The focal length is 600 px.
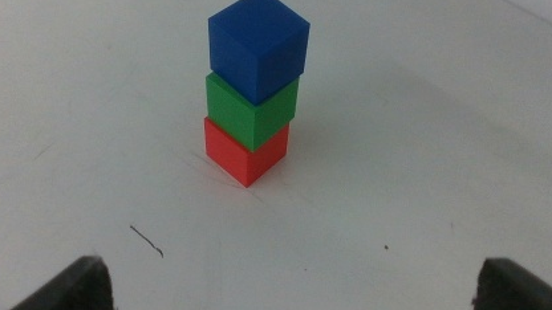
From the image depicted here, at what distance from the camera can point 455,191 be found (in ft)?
1.699

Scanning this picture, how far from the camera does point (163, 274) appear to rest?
0.462m

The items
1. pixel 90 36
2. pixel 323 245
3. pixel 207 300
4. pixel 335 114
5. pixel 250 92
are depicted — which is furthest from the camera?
pixel 90 36

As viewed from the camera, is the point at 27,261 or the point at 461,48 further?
the point at 461,48

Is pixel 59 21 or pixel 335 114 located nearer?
pixel 335 114

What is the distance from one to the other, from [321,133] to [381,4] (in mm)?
180

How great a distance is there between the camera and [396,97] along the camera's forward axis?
568 mm

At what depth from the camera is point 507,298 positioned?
0.106 m

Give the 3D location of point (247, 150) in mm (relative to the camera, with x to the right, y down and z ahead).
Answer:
(-22, -4, 470)

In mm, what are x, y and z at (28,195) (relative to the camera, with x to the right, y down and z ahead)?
(-203, 33, 493)

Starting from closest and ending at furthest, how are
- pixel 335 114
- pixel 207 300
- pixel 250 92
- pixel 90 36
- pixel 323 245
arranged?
1. pixel 250 92
2. pixel 207 300
3. pixel 323 245
4. pixel 335 114
5. pixel 90 36

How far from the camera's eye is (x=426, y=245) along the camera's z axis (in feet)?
1.601

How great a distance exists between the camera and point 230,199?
19.71 inches

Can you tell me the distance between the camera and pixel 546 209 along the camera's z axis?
0.514 meters

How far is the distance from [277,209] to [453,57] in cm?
24.7

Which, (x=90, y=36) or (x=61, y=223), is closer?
(x=61, y=223)

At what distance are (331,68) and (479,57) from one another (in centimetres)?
15.1

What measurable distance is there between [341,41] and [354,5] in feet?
0.178

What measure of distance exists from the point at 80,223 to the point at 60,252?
2.7cm

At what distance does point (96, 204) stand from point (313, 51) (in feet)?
0.838

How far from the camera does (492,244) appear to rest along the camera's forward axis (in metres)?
0.493

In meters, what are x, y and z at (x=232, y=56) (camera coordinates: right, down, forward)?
(-0.029, -0.065, 0.394)

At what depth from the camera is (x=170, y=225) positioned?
484 mm
